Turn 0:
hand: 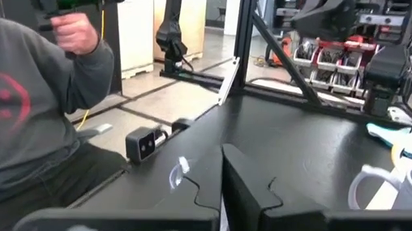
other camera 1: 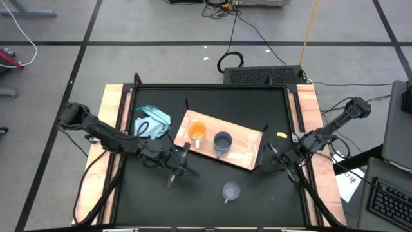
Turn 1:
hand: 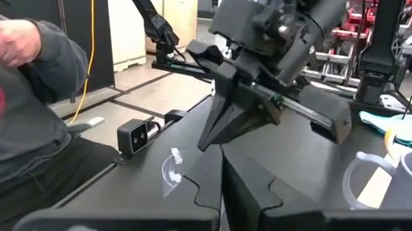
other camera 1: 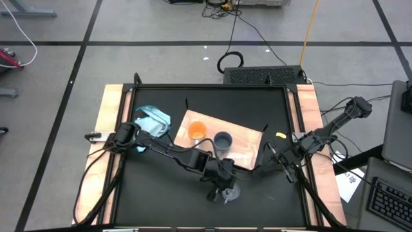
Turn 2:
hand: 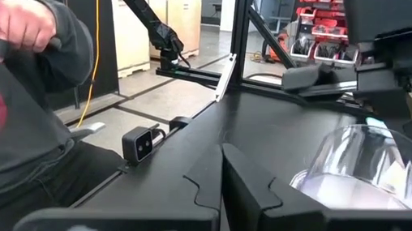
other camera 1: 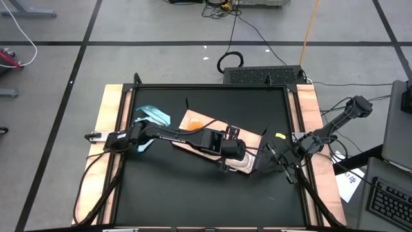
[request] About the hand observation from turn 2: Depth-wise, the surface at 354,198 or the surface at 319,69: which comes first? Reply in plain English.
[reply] The surface at 354,198 is nearer the lens.
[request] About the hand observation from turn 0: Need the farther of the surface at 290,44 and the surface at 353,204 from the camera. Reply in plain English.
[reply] That would be the surface at 290,44.
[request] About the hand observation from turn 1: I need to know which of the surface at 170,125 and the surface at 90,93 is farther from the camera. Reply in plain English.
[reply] The surface at 90,93 is further away.
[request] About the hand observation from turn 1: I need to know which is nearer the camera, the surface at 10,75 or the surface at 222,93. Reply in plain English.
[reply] Pretty sure it's the surface at 222,93.
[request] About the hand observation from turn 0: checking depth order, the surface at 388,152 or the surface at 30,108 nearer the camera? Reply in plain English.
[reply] The surface at 388,152 is closer.
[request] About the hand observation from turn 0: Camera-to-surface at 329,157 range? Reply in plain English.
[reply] 49.3 centimetres from the camera.
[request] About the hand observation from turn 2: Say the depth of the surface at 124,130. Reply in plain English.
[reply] Depth: 206.0 centimetres.
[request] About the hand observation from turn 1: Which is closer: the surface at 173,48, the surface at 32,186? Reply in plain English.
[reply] Closer: the surface at 32,186
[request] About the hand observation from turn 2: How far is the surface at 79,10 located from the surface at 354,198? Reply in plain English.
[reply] Approximately 234.5 centimetres.
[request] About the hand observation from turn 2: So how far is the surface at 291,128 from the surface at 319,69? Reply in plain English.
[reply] About 37.7 centimetres, straight-line.
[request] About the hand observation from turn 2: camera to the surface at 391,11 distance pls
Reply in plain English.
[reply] I'd estimate 14.2 centimetres.
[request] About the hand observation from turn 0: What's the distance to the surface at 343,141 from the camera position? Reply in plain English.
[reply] Estimated at 55.3 centimetres.
